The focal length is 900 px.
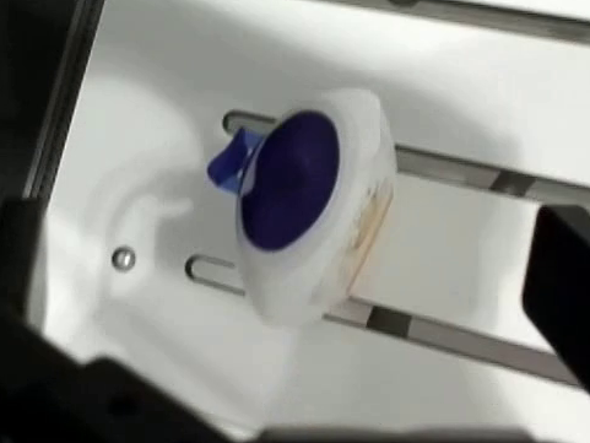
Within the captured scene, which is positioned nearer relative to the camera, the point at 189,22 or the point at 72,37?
the point at 189,22

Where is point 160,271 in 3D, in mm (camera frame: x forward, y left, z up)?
(534, 80, -30)

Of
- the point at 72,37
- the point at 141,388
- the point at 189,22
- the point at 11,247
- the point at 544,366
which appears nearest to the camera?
the point at 141,388

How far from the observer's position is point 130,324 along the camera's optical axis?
53.4cm

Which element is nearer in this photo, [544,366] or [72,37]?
[544,366]

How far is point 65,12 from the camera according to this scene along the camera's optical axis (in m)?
1.065

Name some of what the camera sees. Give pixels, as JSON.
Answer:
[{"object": "bottle", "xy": [360, 151]}, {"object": "purple cap", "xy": [292, 179]}]

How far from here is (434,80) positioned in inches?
20.52

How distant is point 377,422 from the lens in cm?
51.4

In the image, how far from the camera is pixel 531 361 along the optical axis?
509mm

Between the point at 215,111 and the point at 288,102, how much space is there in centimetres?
4.4

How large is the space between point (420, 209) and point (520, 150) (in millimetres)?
61

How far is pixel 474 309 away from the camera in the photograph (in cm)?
51.2

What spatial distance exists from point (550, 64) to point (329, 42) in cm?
11.8

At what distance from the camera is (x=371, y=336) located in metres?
0.517

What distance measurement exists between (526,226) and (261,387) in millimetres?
168

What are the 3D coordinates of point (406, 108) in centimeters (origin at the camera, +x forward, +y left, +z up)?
(52.3, -6.1, 6.4)

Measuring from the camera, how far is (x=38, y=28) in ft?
3.503
